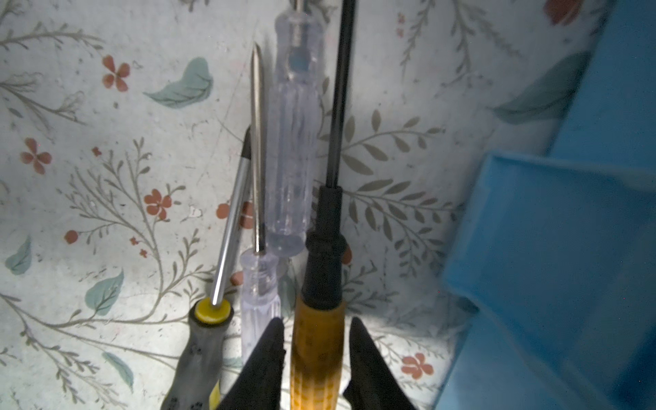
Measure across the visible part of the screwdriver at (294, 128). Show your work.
Actual span ≈ 1.8 cm
Opposite edges: (267, 126), (319, 131)
Span in pixels = √((319 - 267)² + (131 - 126)²) = 52 px
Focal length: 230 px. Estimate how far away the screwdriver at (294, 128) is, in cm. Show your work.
Depth = focal length · actual span / span in pixels = 230 · 1.8 / 52 = 8.0 cm
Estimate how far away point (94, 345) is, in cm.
12.4
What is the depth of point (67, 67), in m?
0.091
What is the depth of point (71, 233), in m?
0.109
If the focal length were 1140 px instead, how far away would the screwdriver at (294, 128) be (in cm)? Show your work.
Depth = focal length · actual span / span in pixels = 1140 · 1.8 / 52 = 39.5 cm
